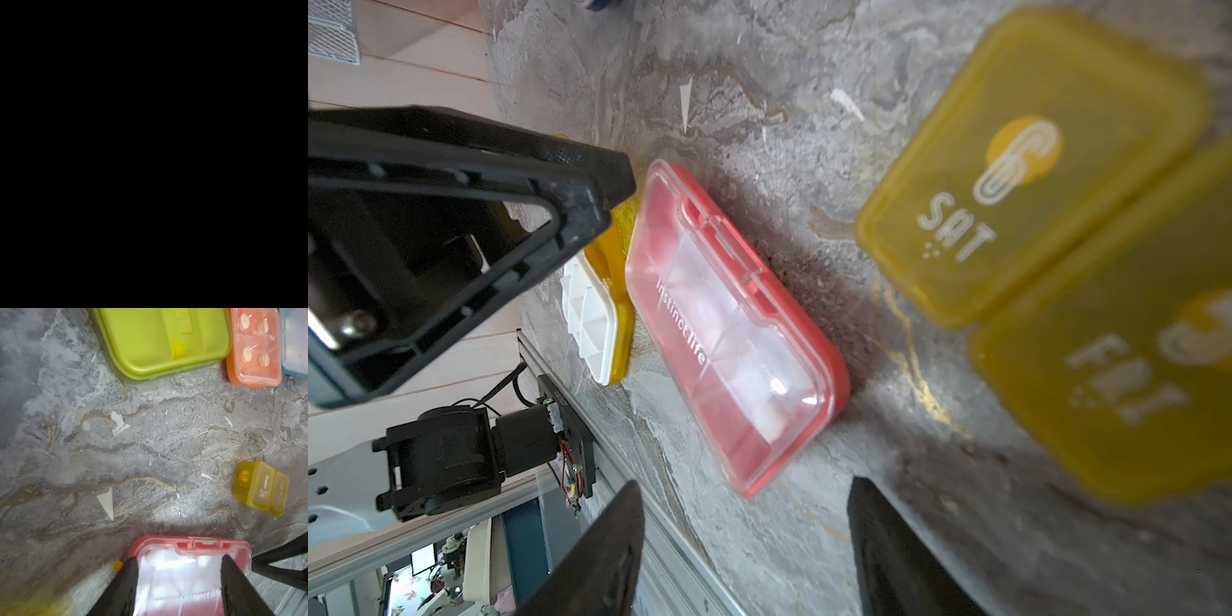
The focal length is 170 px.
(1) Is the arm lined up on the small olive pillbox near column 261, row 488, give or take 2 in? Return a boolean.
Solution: False
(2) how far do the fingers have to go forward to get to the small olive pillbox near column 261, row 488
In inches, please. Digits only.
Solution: 2.7
